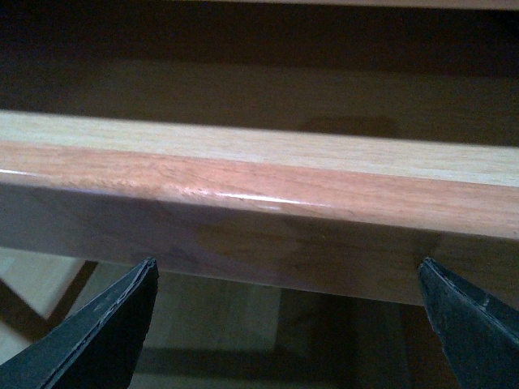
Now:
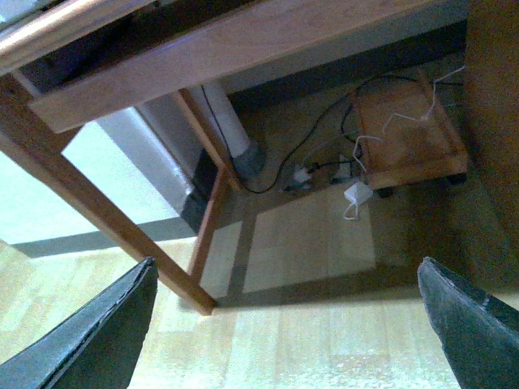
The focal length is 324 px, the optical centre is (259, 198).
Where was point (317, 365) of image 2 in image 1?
out of view
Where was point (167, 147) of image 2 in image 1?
hidden
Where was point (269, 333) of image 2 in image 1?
out of view
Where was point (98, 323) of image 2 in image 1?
on the gripper
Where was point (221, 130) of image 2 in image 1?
hidden
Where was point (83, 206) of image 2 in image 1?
out of view
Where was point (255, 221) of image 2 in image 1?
hidden
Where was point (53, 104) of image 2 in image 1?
out of view
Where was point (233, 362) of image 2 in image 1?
out of view
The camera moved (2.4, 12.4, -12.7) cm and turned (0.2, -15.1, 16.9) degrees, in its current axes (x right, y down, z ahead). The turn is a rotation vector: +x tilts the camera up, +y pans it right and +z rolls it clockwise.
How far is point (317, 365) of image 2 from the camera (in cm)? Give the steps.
Match in image 1: out of view, so can't triangulate
Estimated depth: about 70.6 cm
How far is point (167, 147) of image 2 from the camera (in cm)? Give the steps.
Match in image 1: hidden, so can't triangulate
Estimated depth: about 98.0 cm
